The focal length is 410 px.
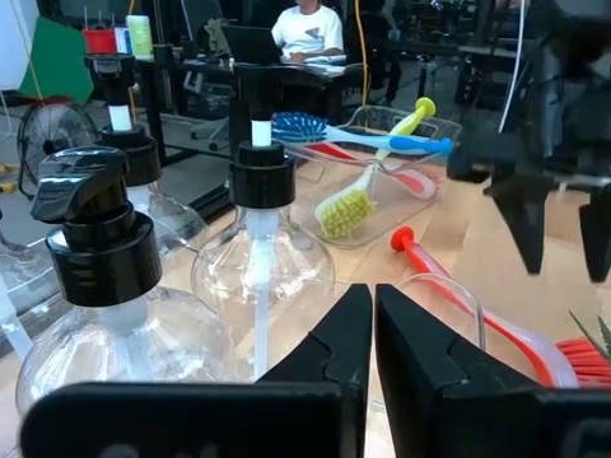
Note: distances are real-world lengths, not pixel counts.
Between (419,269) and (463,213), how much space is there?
0.647ft

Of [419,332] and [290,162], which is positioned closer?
[419,332]

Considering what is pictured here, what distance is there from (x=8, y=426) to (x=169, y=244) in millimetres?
157

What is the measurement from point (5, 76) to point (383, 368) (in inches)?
141.07

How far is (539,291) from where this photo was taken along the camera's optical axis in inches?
15.76

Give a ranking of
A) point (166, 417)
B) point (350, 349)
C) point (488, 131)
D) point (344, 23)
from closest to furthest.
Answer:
point (166, 417) → point (350, 349) → point (488, 131) → point (344, 23)

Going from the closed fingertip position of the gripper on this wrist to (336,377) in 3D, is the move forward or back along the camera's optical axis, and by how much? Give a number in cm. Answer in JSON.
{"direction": "back", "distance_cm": 4.9}

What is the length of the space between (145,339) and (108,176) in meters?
0.06

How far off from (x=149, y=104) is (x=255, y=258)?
10.043 feet

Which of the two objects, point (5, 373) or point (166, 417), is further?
point (5, 373)

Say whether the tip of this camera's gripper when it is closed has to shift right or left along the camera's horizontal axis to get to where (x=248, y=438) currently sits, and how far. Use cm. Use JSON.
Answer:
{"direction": "left", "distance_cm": 2.3}

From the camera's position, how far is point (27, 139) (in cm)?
243.6

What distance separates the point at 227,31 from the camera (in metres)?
2.35

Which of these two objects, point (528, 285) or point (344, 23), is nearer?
point (528, 285)

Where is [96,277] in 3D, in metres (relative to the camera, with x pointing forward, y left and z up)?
(0.123, 0.060, -0.014)

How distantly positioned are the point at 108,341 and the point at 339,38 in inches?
100.28

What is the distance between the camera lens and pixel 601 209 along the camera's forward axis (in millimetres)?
318

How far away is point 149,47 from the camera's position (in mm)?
2471

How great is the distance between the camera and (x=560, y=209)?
581mm

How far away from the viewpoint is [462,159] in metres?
0.32

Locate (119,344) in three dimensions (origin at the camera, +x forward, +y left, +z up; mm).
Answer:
(139, 61, -38)

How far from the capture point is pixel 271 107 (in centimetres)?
17.6

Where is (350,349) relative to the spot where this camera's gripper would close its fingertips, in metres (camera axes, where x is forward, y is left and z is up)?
(-0.040, 0.010, 0.000)

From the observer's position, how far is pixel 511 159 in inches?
11.55

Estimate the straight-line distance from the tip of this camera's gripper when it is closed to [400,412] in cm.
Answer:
3.4

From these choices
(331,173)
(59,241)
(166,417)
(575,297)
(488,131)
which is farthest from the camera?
(331,173)

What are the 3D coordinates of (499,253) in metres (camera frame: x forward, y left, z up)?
(0.466, -0.228, -0.029)
